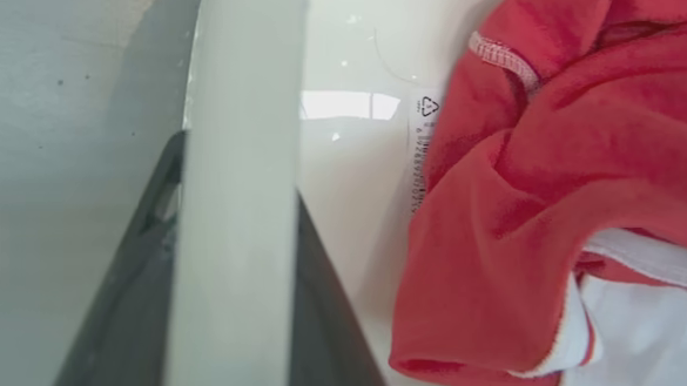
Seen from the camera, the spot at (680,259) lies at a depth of 0.206m.
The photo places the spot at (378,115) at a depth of 0.222m.
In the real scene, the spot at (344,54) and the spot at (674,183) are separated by 0.110m, point to point.
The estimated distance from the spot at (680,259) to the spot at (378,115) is 0.105m.
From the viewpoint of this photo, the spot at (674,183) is 0.196m away.
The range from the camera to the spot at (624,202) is 0.193m.
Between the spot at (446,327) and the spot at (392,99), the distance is 0.083m.
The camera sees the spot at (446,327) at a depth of 0.197m.
